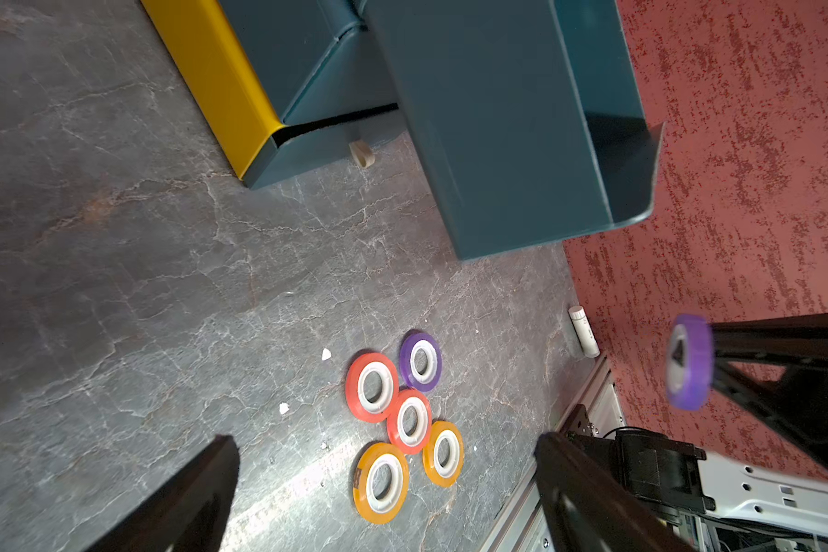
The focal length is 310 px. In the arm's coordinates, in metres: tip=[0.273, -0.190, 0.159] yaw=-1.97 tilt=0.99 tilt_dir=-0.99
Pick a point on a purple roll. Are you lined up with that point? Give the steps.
Purple roll: pixel (419, 342)
Going straight down, the gripper lands at: (238, 410)
Offset right in the image ≈ 0.166 m
Offset up in the image ≈ 0.053 m
Image right, in the arm's axes = (cos(yaw), sin(yaw)) = (cos(-1.97), sin(-1.97)) = (-0.389, -0.921)
Image up, in the arm's axes = (-sin(yaw), cos(yaw)) = (0.921, -0.389)
Move = offset right × image right + offset up × image up = 0.166 × (-0.389, -0.921) + 0.053 × (0.921, -0.389) = (-0.016, -0.174) m
Goal = tip + move = (0.273, -0.190) + (-0.016, -0.174) = (0.257, -0.364) m
Distance to move = √((-0.016)² + (-0.174)²) = 0.175 m
Lined up (within 0.02 m)? 0.175 ≥ 0.02, so no
